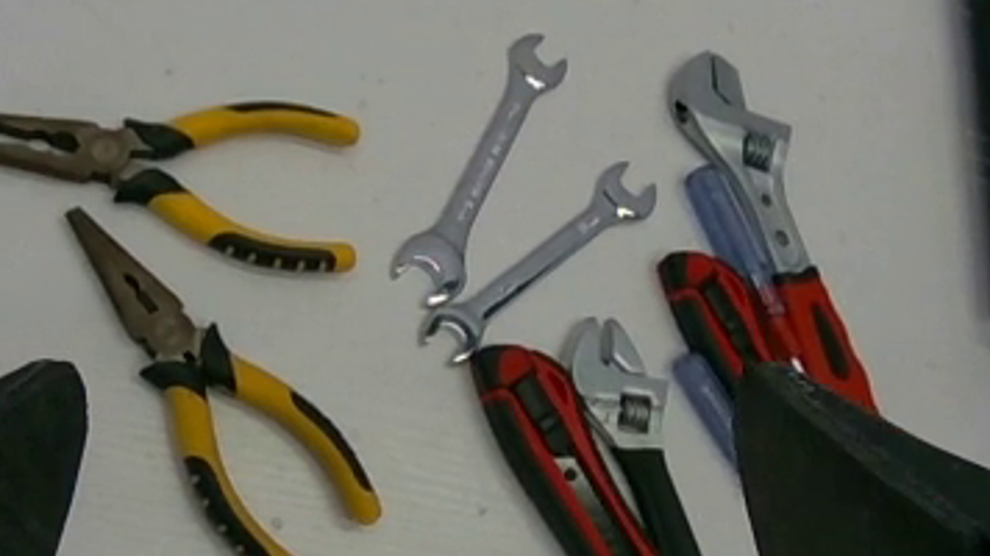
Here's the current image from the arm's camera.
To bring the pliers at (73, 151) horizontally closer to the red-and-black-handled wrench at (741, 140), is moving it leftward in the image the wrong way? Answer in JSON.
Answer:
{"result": "yes"}
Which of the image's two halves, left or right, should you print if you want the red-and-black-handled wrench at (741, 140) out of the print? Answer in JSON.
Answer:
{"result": "left"}
